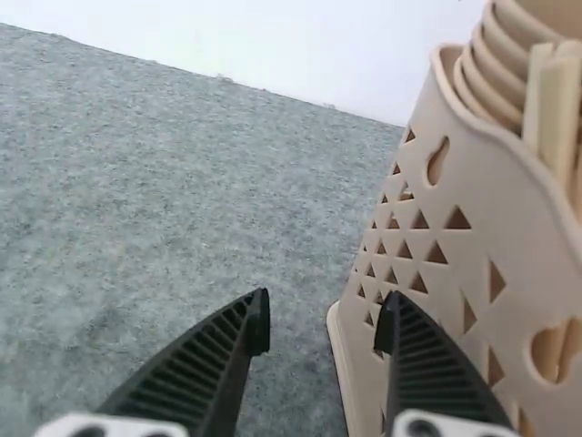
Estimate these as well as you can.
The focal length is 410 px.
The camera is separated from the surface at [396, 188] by 14.7 cm.
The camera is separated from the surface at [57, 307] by 20.0 cm.
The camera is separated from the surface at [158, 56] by 34.7 cm.
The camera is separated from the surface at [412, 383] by 8.7 cm.
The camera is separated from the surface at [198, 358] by 9.5 cm.
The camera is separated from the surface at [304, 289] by 22.5 cm.
